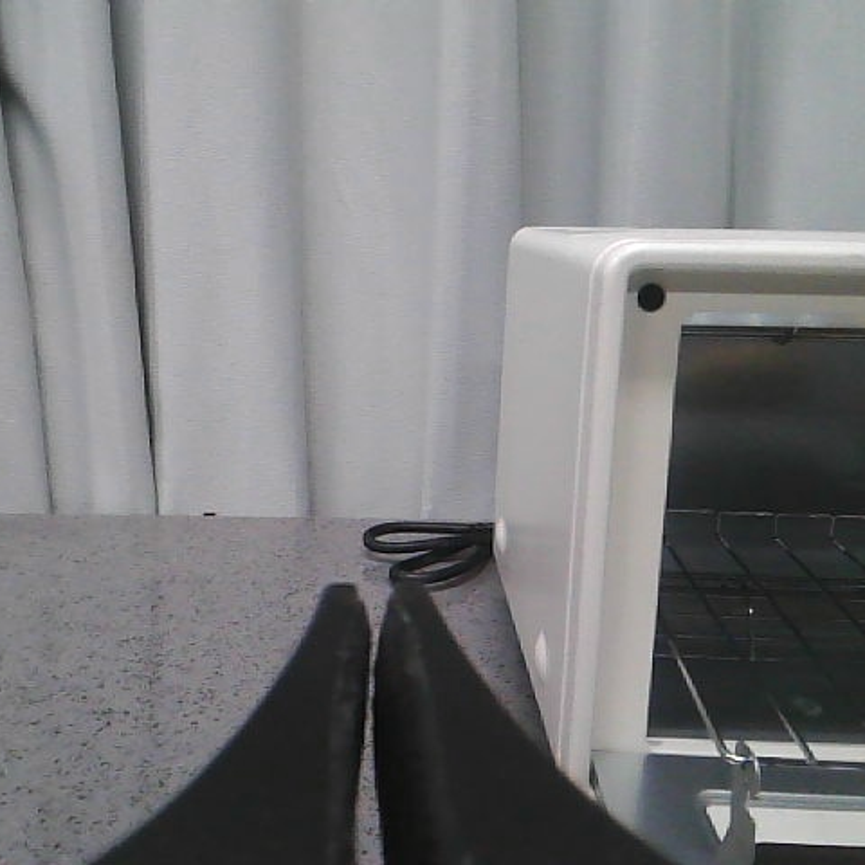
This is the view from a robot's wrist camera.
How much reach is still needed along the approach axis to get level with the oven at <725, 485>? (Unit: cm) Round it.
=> 28 cm
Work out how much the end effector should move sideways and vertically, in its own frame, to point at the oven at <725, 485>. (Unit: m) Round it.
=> right by 0.17 m and down by 0.12 m
